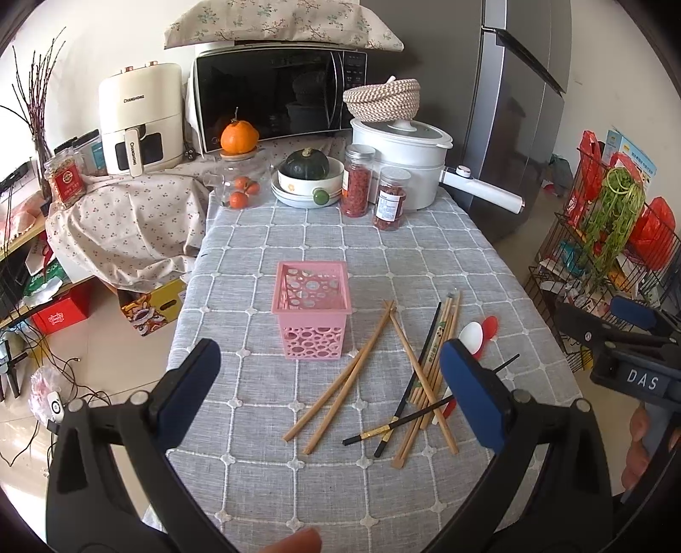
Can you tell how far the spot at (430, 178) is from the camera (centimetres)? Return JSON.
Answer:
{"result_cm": 51.4}
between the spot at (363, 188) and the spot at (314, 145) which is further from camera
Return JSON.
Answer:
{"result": "spot at (314, 145)"}
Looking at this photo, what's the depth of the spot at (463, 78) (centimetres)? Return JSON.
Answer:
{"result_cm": 49.5}
